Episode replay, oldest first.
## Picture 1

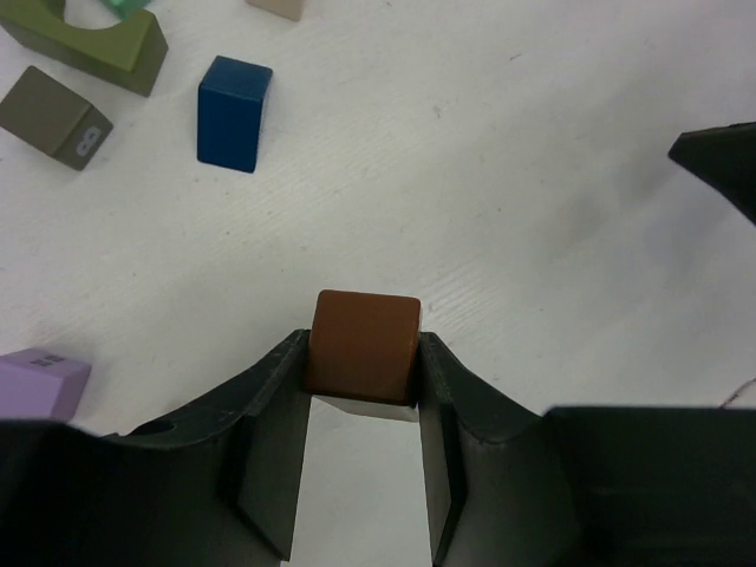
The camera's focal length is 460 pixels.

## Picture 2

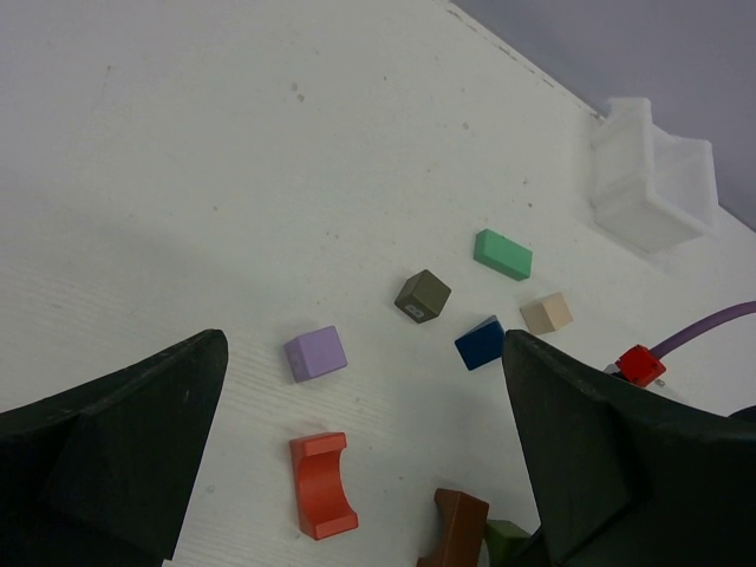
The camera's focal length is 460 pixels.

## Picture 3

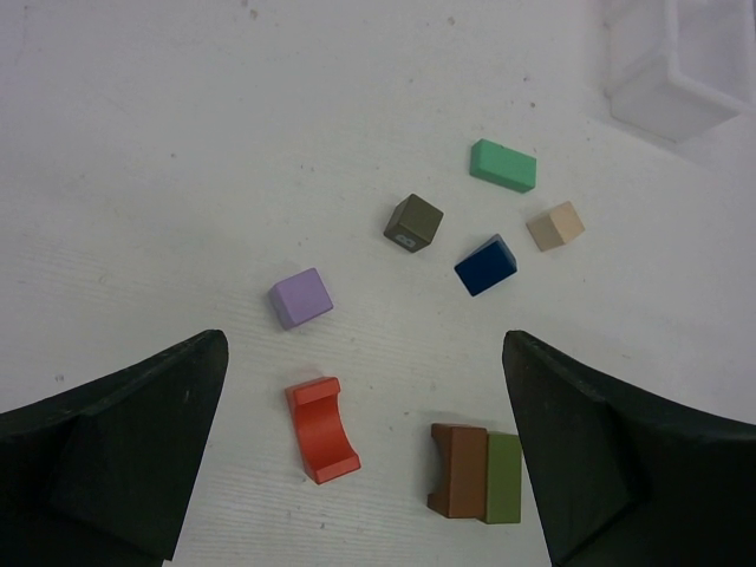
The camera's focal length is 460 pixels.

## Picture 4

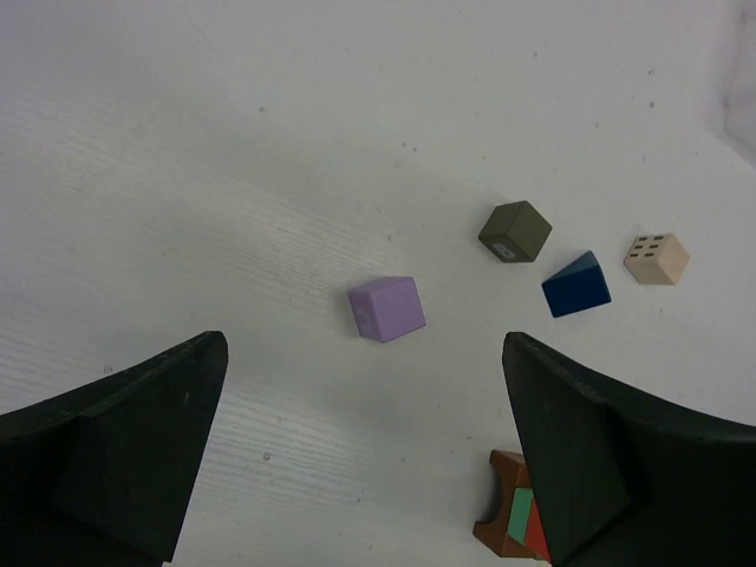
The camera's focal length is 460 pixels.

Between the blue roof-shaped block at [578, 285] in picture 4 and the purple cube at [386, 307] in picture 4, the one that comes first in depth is the purple cube.
